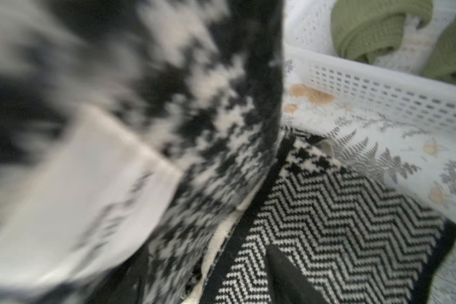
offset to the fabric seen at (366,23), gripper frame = right 9.1 in; up 5.3 in; forward 9.7 in
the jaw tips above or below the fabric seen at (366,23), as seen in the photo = below
